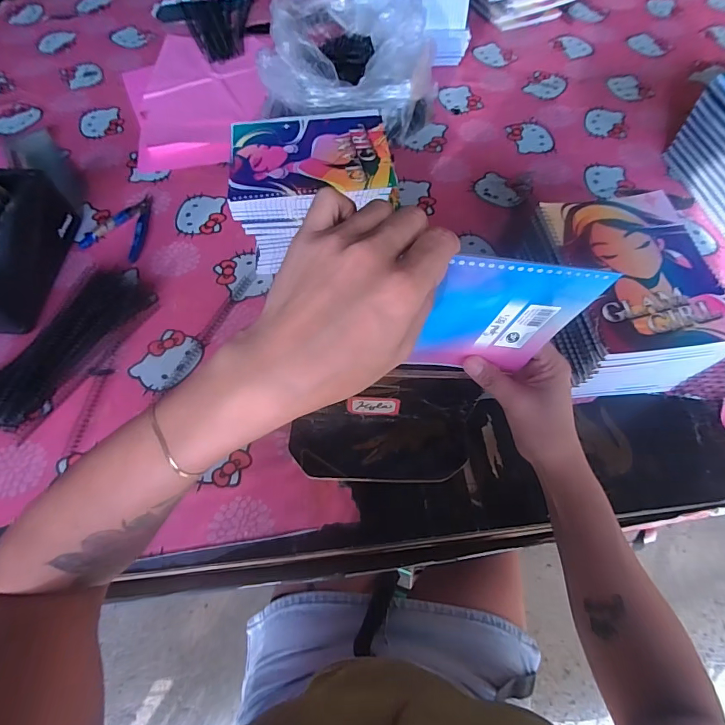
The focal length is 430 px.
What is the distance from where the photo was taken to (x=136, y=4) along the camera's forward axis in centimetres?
97.0

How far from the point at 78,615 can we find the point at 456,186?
2.248ft

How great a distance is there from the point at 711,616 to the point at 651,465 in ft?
3.838

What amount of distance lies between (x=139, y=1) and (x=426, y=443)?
117.4 centimetres

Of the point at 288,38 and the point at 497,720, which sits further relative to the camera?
the point at 288,38

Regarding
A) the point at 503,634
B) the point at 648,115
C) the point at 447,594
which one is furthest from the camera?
the point at 648,115

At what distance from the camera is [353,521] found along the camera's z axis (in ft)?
1.456

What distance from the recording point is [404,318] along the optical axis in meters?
0.212

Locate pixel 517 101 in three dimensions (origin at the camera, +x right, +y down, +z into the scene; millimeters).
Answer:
(287, -482, 792)

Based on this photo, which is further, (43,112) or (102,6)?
(102,6)

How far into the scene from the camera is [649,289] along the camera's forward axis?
0.437 meters

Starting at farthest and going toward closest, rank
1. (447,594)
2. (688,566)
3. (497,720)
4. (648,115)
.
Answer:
(688,566) > (648,115) > (447,594) > (497,720)

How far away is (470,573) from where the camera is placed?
629mm

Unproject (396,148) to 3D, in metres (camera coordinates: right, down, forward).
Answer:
(0.057, -0.358, 0.720)

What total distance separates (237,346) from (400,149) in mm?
623

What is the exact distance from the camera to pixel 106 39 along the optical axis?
2.953 feet

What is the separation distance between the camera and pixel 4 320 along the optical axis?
0.534 m

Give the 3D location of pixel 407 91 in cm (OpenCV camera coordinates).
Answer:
(7.0, -41.9, 66.6)

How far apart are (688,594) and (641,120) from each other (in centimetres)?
129.2

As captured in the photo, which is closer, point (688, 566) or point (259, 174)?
point (259, 174)

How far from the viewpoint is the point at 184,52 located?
0.858 metres

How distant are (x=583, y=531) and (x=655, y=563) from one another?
1.224 m

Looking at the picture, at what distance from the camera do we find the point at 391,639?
0.524 metres
